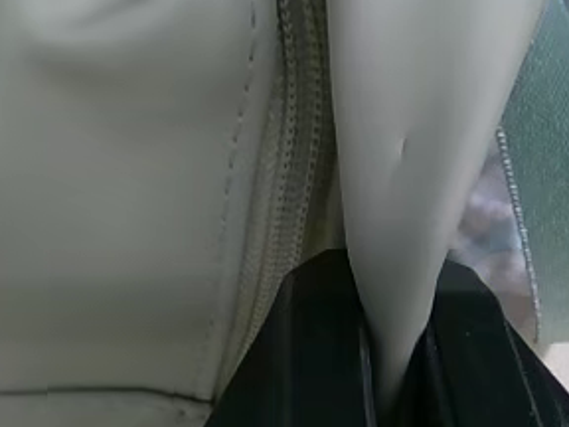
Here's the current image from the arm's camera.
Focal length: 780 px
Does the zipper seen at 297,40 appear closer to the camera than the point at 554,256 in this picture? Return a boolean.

true

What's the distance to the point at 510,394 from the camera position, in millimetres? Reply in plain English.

The camera sees the point at 510,394 at a depth of 64 millimetres.

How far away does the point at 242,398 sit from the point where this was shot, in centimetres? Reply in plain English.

The distance between the lens and the point at 242,398 is 6.5 centimetres.

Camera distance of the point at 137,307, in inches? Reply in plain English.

The depth of the point at 137,307 is 4.1 inches.

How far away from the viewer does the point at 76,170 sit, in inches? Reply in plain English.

Measured from the camera, the point at 76,170 is 4.0 inches away.

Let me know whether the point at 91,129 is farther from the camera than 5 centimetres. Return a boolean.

true

